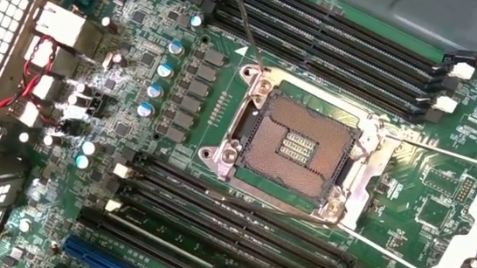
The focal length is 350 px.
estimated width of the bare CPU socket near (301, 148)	58 millimetres
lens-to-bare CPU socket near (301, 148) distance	209 millimetres
